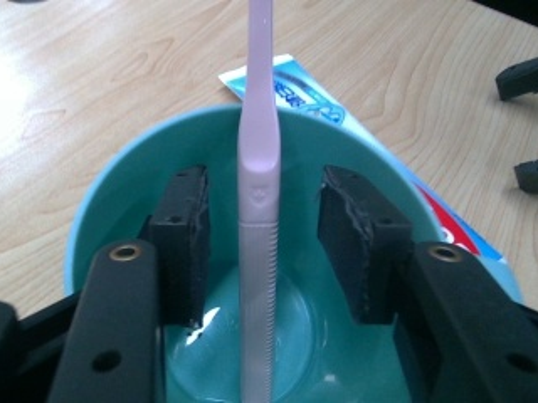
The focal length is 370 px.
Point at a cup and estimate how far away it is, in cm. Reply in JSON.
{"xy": [138, 177], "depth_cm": 10.4}
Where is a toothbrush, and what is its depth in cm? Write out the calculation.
Pixel: (258, 219)
Endpoints: (239, 201), (278, 201)
Size in pixels = 278 - 239 = 39 px
Real size: about 1.1 cm
Depth = focal length * real size / size in pixels = 370 * 1.1 / 39 = 10.4 cm
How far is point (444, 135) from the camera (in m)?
0.24
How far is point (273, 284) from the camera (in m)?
0.12
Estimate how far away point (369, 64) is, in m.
0.28
